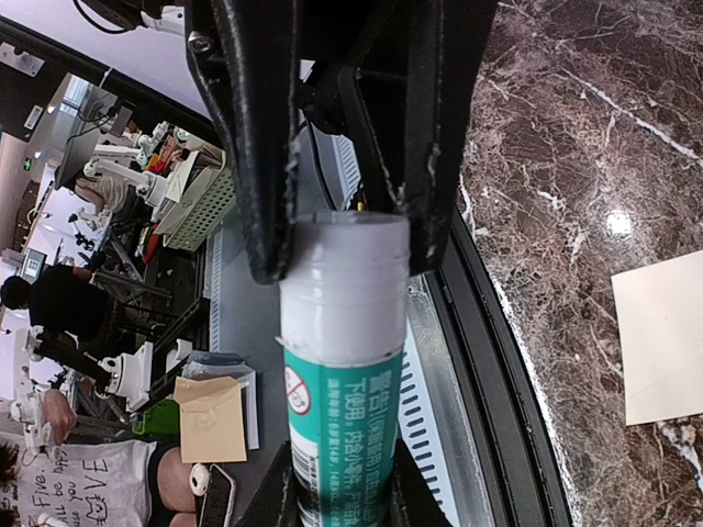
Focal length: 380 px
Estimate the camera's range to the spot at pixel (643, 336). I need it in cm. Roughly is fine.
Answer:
20 cm
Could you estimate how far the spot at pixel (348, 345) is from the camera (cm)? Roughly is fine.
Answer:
6 cm
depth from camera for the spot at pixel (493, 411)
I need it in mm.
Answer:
266 mm
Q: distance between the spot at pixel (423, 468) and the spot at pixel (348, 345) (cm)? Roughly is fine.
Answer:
29 cm
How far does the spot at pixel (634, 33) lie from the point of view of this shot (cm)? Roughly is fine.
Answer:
25 cm
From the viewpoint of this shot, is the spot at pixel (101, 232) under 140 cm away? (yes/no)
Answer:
no
